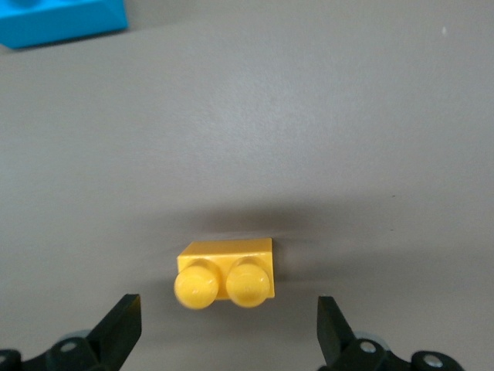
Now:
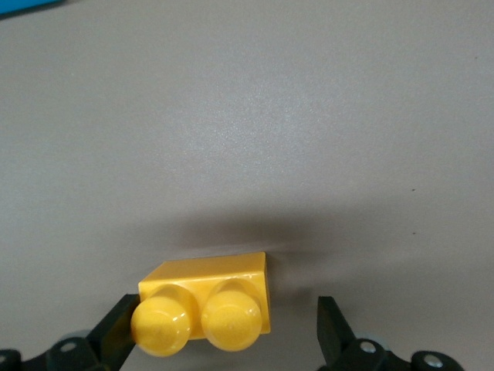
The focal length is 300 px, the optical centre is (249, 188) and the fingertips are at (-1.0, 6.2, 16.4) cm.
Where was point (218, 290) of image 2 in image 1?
[238, 264]
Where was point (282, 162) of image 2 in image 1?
[292, 167]
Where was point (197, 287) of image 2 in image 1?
[222, 261]
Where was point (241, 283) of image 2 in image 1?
[254, 259]
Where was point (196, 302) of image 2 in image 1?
[221, 272]
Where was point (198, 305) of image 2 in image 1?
[223, 274]
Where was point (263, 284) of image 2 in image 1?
[271, 261]
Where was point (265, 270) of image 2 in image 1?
[272, 251]
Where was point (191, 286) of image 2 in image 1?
[218, 260]
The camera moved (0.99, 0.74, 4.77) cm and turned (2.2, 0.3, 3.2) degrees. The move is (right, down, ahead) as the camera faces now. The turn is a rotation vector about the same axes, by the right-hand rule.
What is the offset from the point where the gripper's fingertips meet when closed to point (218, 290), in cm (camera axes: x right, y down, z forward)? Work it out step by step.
Match in image 1: (238, 264)
Lens distortion: small
Without the rotation = (238, 264) rotated by (-2.2, -0.3, -3.2) degrees = (241, 277)
Parallax in x = 241 − 218 = 23 px
Pixels from centre = 241 − 249 = -8 px
Depth = (focal length × move right − pixels from centre × move ahead) / parallax = (300 × 0.99 − (-8) × 4.77) / 23 = (297 − (-38.16)) / 23 = 335.16 / 23 = 14.6 cm
Right of the camera = (x − centre x) × depth / focal length = (218 − 249) × 14.6 / 300 = -1.5 cm
Down from the camera = (y − centre y) × depth / focal length = (290 − 188) × 14.6 / 300 = 5.0 cm
Offset = (right, down, depth) − fingertips = (-1.5, 5.0, 14.6) − (-1.0, 6.2, 16.4) = (-0.5, -1.2, -1.8) cm
Between the fingers? maybe
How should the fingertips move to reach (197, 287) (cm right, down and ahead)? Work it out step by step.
Match in image 1: (222, 261)
Lens distortion: small
Without the rotation = (222, 261) rotated by (-2.2, -0.3, -3.2) degrees = (225, 275)
Parallax in x = 225 − 197 = 28 px
Pixels from centre = 225 − 249 = -24 px
Depth = (focal length × move right − pixels from centre × move ahead) / parallax = (300 × 0.99 − (-24) × 4.77) / 28 = (297 − (-114.48)) / 28 = 411.48 / 28 = 14.7 cm
Right of the camera = (x − centre x) × depth / focal length = (197 − 249) × 14.7 / 300 = -2.5 cm
Down from the camera = (y − centre y) × depth / focal length = (287 − 188) × 14.7 / 300 = 4.9 cm
Offset = (right, down, depth) − fingertips = (-2.5, 4.9, 14.7) − (-1.0, 6.2, 16.4) = (-1.5, -1.3, -1.7) cm
Between the fingers? maybe
